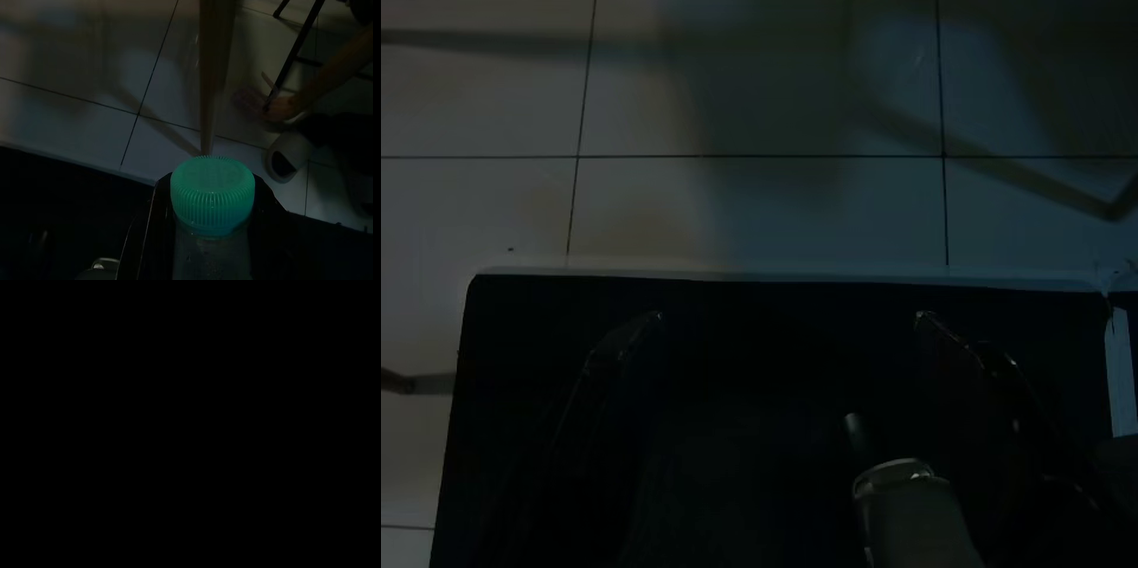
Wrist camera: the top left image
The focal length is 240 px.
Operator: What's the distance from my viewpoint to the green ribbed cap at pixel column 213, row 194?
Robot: 2.6 inches
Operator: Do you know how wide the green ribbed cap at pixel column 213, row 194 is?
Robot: 1.0 inches
